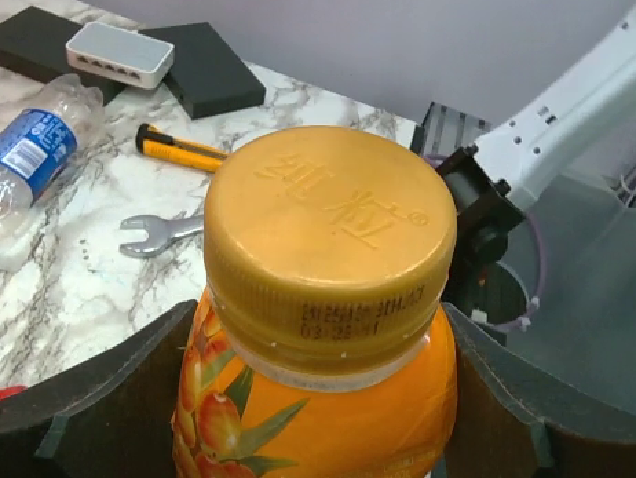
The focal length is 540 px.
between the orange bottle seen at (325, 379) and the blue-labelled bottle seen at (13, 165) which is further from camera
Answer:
blue-labelled bottle
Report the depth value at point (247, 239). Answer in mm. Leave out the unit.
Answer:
75
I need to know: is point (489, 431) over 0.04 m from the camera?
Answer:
yes
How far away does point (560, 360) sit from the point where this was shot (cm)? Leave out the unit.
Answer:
53.6
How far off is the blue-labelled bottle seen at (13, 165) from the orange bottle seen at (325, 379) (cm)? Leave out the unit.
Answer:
48.8
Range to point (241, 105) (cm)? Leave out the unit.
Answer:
68.3
